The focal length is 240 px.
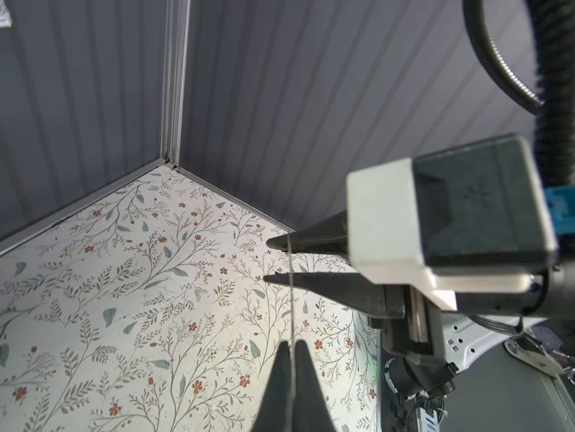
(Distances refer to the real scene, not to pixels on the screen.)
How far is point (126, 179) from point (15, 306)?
0.340 metres

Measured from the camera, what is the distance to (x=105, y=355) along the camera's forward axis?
1.215 ft

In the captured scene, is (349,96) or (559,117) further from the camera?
(349,96)

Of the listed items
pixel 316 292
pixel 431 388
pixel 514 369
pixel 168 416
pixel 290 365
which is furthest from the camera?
pixel 514 369

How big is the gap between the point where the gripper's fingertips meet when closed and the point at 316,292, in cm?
5.6

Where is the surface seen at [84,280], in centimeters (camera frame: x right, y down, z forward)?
(-35.9, 10.6, 43.2)

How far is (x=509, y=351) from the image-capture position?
673 mm

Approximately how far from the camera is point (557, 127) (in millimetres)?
62

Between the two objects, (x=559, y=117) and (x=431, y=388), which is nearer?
(x=559, y=117)

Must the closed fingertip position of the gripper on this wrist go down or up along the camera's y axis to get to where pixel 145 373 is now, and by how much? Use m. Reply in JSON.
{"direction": "down", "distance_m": 0.174}

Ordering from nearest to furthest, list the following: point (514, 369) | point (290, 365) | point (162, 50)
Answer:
point (290, 365)
point (162, 50)
point (514, 369)

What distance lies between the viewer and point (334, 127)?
1.935ft

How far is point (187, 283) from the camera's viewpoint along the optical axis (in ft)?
1.624

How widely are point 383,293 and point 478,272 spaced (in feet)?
0.240

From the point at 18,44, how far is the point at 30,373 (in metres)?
0.430

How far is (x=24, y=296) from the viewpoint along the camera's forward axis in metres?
0.385

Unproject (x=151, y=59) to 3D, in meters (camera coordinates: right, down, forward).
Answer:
(-0.319, -0.344, 0.570)

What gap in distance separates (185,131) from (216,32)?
268 millimetres

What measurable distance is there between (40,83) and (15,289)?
31.0cm

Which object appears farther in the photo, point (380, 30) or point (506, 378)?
point (506, 378)

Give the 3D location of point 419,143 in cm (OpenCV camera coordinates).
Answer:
(30.1, -15.5, 54.9)

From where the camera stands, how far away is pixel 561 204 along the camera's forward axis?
0.200 feet

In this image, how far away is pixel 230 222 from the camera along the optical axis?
2.141 ft

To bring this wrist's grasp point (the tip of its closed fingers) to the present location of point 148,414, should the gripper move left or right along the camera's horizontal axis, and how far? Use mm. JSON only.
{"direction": "left", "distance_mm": 197}

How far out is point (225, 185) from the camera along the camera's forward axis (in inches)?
30.86

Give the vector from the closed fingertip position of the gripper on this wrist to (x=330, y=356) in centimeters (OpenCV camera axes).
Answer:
(8.5, 21.8, 39.6)

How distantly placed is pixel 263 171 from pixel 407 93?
1.321 feet
